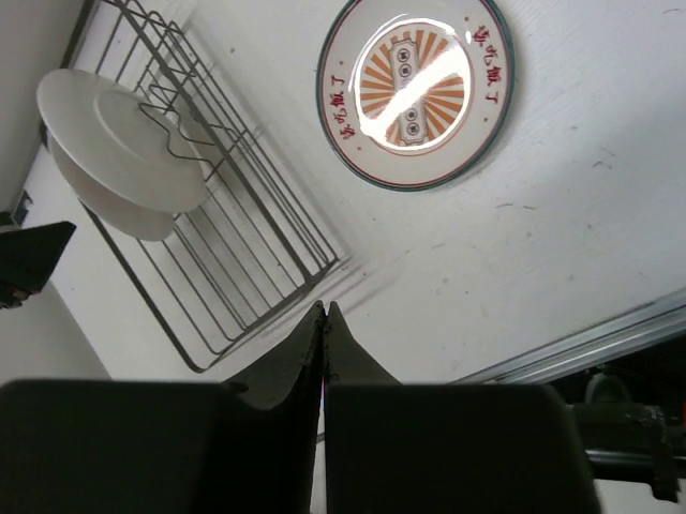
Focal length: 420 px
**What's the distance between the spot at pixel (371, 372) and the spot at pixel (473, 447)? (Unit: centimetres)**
5.6 cm

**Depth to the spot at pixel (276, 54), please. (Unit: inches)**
19.1 in

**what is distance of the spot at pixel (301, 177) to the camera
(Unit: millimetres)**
515 mm

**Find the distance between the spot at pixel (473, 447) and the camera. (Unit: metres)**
0.031 m

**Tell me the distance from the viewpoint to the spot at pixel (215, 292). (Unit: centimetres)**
65.2 cm

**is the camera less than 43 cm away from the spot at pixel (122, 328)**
No

